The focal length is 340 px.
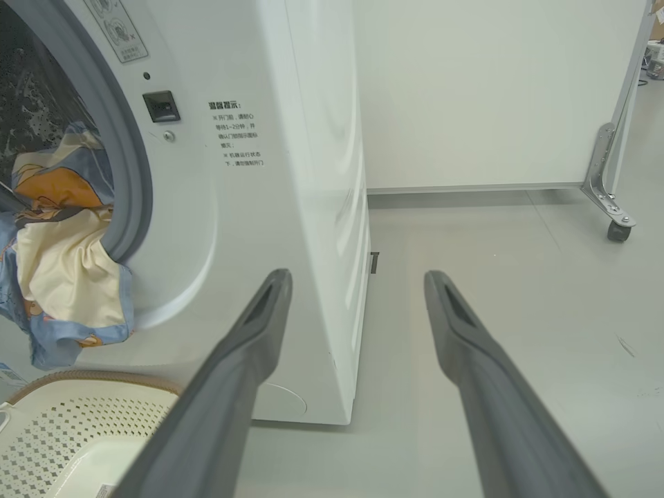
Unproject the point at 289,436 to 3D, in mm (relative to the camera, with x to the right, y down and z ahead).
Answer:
(-63, 282, 510)

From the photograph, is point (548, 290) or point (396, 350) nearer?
point (396, 350)

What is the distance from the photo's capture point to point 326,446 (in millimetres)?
492

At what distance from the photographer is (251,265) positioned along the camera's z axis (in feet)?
1.019

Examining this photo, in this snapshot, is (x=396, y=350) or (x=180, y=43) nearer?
(x=180, y=43)

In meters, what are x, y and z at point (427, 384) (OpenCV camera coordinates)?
(0.158, 0.224, 0.552)

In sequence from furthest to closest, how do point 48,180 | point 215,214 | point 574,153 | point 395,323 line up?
point 574,153
point 395,323
point 48,180
point 215,214

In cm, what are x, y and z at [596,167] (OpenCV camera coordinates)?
(69.2, -21.3, 84.9)

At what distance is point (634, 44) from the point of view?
0.687 m

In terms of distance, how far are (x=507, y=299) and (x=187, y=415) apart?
732 millimetres

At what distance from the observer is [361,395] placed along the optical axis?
0.552 m

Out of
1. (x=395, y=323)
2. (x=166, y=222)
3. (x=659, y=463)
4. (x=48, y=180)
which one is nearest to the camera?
(x=166, y=222)

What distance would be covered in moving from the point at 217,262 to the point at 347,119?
27.2 centimetres

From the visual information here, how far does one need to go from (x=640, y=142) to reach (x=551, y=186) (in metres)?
0.701

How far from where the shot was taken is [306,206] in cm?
27.7

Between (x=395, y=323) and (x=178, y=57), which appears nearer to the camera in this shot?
(x=178, y=57)

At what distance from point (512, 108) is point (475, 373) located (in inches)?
35.52

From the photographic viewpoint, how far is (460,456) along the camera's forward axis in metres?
0.457

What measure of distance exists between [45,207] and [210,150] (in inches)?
10.50

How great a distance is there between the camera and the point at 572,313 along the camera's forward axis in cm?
63.1

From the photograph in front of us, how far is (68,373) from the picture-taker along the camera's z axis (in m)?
0.468

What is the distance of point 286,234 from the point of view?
0.936 ft

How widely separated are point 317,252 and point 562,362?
505 mm
